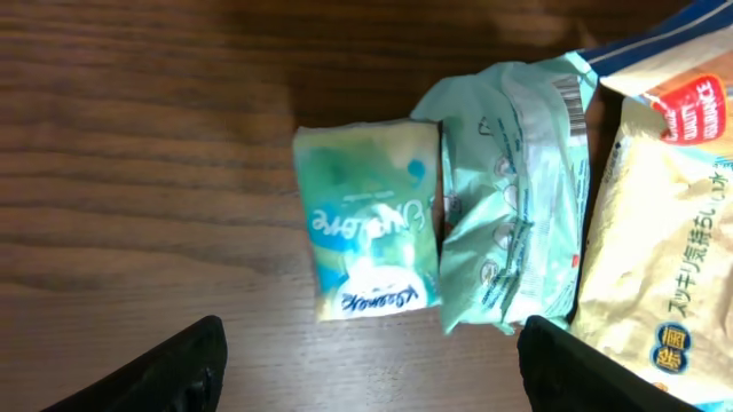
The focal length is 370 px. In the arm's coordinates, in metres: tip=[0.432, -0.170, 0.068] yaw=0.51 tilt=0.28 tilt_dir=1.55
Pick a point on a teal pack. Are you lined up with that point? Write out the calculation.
Teal pack: pixel (364, 164)
Where the gripper would land: (351, 277)
Error right in the picture ≈ 0.004 m
Error up in the picture ≈ 0.040 m
Picture right, in the arm's axes = (cos(yaw), sin(yaw)) = (cos(0.51), sin(0.51)) = (0.873, 0.488)
Picture up, in the arm's axes = (-sin(yaw), cos(yaw)) = (-0.488, 0.873)
Move = error right × picture right + error up × picture up = 0.004 × (0.873, 0.488) + 0.040 × (-0.488, 0.873) = (-0.016, 0.037) m
New position = tip + move = (0.432, -0.170) + (-0.016, 0.037) = (0.416, -0.133) m
Length of the move = √((-0.016)² + 0.037²) = 0.040 m
Lined up (within 0.02 m)? 0.040 ≥ 0.02, so no
